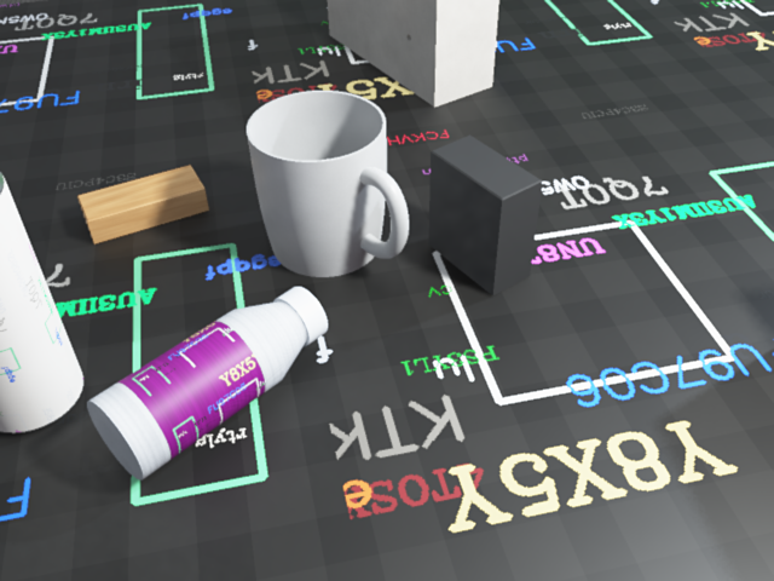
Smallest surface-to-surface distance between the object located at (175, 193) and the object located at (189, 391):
0.132 m
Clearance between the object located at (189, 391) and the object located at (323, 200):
0.041 m
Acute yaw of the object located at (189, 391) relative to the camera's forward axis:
45 deg
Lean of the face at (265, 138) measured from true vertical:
1 deg
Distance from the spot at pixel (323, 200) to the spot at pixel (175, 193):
0.132 m
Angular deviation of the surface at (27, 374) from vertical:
0 deg
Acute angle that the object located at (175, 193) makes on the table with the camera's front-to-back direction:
64 deg
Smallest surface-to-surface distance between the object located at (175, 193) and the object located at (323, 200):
0.052 m
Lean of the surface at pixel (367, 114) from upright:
0 deg
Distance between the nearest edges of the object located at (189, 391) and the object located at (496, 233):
0.102 m
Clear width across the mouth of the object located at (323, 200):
0.076 m
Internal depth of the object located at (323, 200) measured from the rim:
0.084 m
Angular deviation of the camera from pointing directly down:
48 deg
